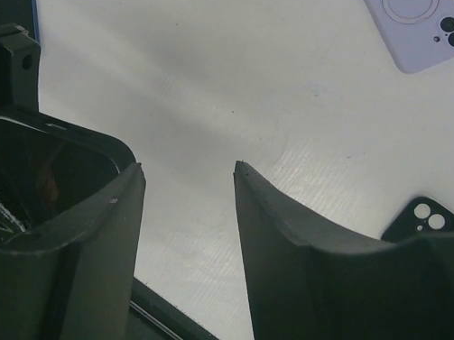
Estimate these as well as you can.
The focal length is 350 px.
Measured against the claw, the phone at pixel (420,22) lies right.
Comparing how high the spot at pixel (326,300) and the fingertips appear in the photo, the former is lower.
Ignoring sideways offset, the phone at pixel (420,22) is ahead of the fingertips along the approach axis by 24.5 cm.
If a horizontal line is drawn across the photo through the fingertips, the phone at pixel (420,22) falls above it.
